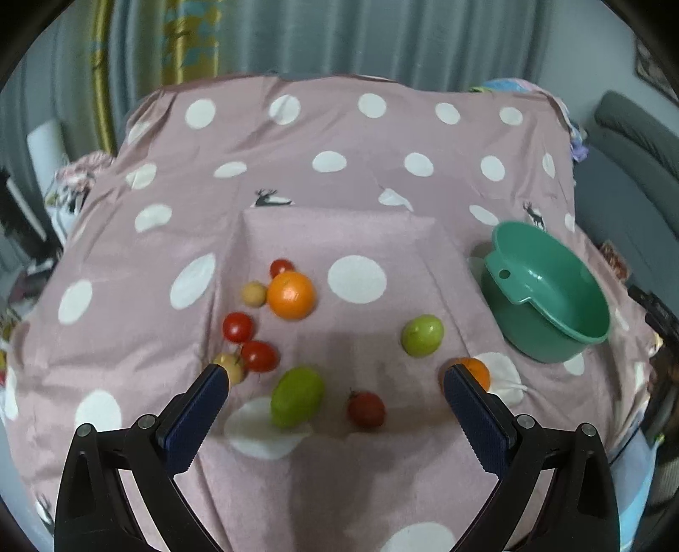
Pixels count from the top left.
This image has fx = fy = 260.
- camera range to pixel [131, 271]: 26 centimetres
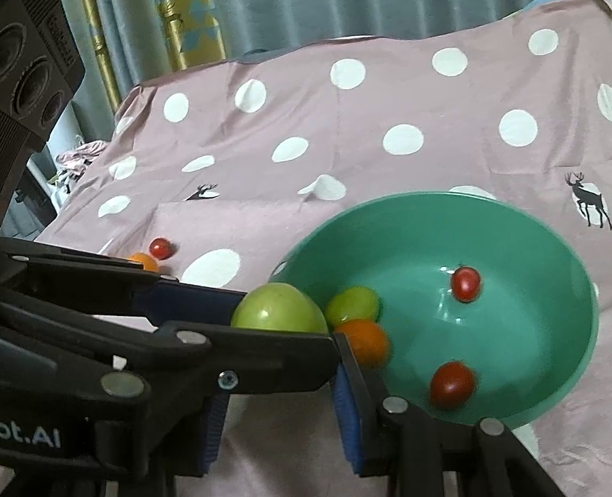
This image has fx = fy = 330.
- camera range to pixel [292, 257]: 22 centimetres
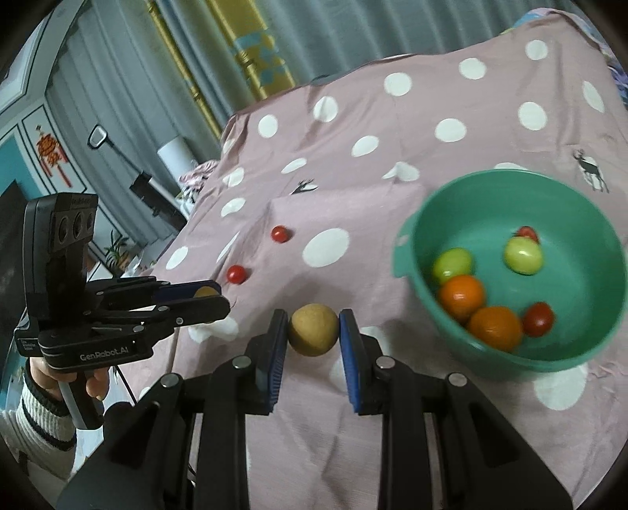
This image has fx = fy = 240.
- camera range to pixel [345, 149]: 54 centimetres
